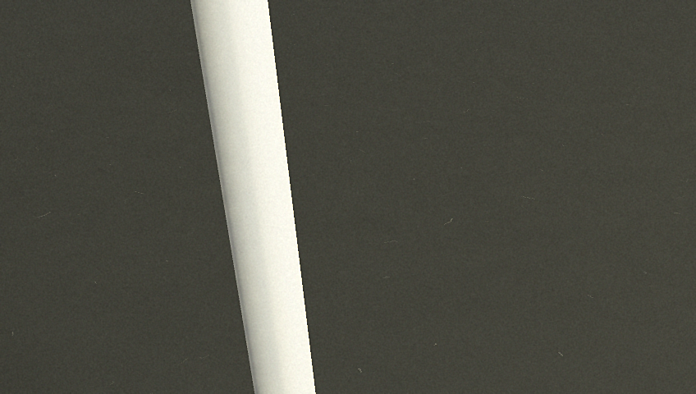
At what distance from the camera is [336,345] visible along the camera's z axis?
0.67 metres

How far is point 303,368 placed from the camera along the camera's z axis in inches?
7.29

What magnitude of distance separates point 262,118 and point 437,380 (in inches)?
19.11

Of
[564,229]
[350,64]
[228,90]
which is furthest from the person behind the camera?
[350,64]

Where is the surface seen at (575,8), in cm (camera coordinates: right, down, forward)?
(45.1, -37.3, 194.2)

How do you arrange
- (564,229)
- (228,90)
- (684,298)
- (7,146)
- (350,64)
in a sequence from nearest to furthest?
(228,90) < (684,298) < (564,229) < (7,146) < (350,64)

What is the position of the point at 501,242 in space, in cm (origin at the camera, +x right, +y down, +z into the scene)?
(12.9, 3.8, 82.8)

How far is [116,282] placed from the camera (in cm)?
78.2

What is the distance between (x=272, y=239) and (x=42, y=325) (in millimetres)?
593

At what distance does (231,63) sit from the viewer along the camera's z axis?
15.1cm

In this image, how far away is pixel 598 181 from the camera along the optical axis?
3.161 ft

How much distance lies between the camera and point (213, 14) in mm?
147

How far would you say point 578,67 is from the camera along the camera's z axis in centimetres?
144.4

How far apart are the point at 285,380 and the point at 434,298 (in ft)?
1.82

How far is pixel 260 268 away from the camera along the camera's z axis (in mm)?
171

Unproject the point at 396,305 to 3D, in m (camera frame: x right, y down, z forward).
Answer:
(0.036, 0.080, 0.723)

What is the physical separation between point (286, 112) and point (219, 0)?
1.12 meters

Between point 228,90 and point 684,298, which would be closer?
point 228,90

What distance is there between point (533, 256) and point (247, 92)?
2.191ft

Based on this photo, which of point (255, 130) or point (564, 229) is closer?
point (255, 130)

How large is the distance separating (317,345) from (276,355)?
49.5 cm

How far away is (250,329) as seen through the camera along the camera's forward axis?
0.589 feet
